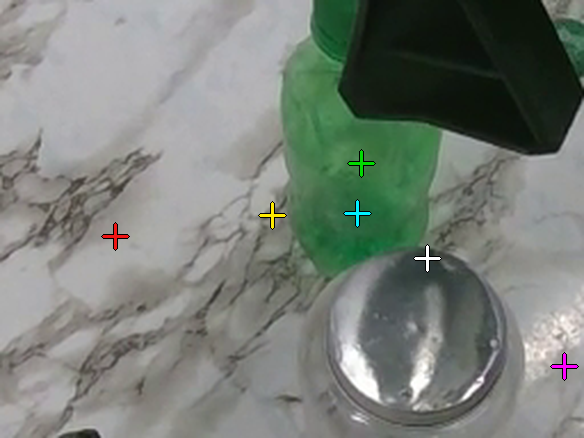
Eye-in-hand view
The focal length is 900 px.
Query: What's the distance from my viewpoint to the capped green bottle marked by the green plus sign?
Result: 30.9 cm
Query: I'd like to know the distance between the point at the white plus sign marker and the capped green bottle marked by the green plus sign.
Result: 5.7 cm
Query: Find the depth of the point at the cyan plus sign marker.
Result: 33.5 cm
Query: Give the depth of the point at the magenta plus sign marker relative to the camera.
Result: 37.7 cm
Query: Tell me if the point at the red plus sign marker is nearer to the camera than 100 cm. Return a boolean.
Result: true
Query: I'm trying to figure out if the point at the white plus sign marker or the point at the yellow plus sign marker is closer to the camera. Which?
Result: the point at the white plus sign marker
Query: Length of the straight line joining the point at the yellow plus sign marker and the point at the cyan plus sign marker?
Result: 8.9 cm
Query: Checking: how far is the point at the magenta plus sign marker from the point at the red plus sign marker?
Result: 20.9 cm
